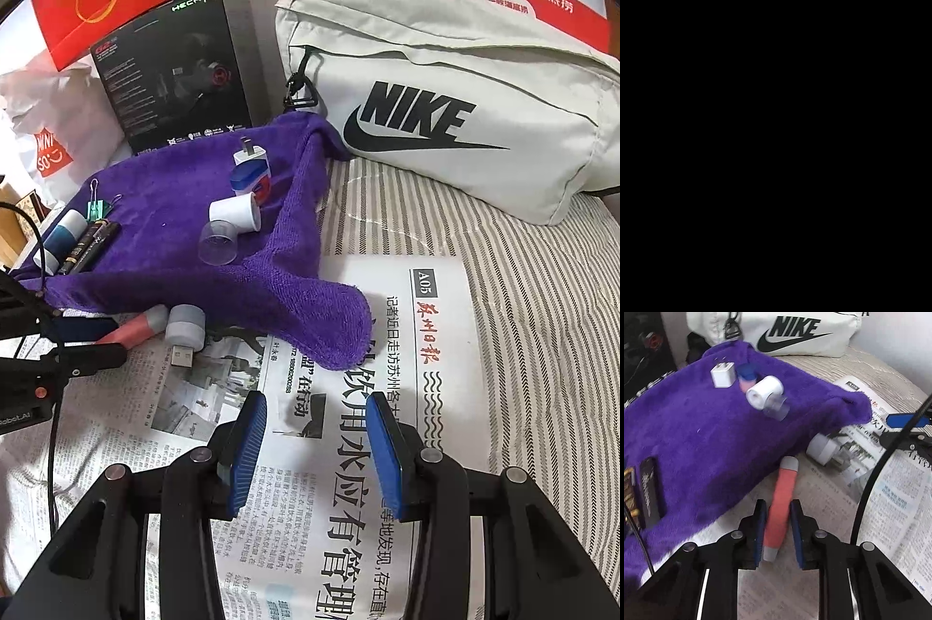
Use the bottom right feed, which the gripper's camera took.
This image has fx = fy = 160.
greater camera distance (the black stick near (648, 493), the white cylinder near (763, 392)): The white cylinder
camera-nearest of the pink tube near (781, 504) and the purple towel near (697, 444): The pink tube
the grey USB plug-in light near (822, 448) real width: 2 cm
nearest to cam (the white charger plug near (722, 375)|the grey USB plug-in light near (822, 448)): The grey USB plug-in light
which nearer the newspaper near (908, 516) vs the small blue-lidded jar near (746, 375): The newspaper
